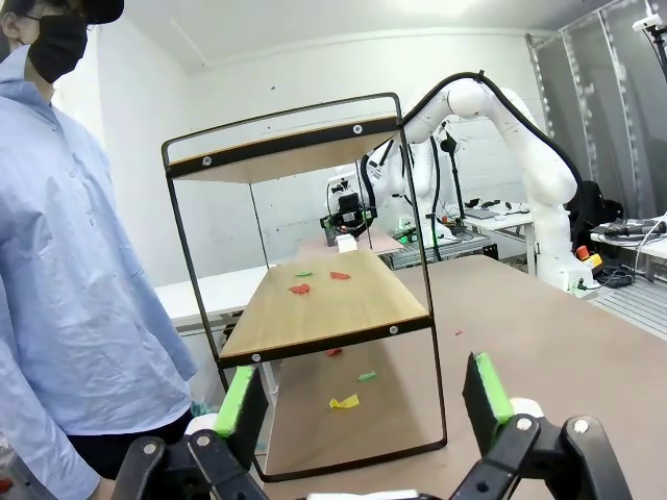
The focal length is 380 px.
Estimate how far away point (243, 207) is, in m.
3.540
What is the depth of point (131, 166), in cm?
201.5
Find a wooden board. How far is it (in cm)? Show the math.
Pixel: (323, 148)
Edges: (177, 178), (395, 133)
Apparent size = sqrt((395 - 177)^2 + (178 - 133)^2) = 223 px
Physical size ≈ 19.3 cm
Distance from the camera = focal length * physical size / apparent size = 380 * 19.3 / 223 = 32.9 cm
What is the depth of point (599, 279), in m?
0.993
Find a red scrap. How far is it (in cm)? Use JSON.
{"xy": [302, 289], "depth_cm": 50.5}
